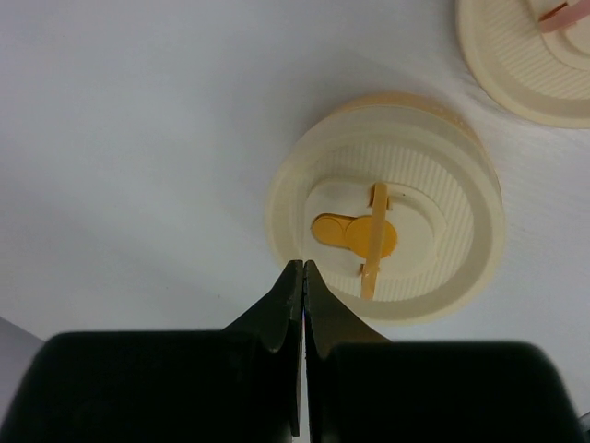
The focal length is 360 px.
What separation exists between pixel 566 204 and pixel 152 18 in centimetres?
27.0

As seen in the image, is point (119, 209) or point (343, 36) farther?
point (119, 209)

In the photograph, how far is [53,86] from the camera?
27.6 cm

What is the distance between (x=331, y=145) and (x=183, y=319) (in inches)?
11.44

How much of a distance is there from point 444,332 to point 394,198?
0.161 meters

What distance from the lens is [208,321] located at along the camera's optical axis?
1.198 feet

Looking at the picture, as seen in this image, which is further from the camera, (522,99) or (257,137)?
(257,137)

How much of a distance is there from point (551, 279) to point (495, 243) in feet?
0.342

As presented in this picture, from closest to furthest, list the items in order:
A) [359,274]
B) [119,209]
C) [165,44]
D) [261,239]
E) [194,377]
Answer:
[194,377], [359,274], [165,44], [261,239], [119,209]

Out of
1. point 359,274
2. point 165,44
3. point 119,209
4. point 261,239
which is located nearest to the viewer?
point 359,274

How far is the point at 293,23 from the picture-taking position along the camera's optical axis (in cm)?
19.8

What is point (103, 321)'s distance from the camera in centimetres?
43.6

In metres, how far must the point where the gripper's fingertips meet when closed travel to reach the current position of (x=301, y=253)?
0.048

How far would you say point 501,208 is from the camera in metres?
0.149

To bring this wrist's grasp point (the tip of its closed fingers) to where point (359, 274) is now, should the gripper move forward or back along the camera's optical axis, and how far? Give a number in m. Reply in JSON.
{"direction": "forward", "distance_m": 0.042}

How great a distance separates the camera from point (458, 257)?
0.171m

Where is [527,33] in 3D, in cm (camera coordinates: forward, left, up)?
(15.7, -10.0, 8.3)

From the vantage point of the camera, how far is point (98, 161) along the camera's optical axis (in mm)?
301

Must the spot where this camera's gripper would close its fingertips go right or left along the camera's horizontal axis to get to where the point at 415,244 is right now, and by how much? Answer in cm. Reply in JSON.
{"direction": "right", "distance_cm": 5.4}

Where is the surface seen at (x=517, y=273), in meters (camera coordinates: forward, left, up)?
(0.231, -0.141, -0.033)

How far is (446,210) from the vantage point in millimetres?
161

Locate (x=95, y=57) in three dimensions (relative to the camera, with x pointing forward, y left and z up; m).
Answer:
(0.251, 0.144, 0.116)

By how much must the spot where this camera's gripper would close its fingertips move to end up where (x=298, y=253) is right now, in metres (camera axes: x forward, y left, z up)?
(0.049, 0.002, 0.002)

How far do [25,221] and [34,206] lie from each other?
35mm

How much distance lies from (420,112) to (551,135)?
8.2cm

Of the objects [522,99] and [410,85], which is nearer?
[522,99]

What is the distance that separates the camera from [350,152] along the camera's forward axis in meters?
0.161
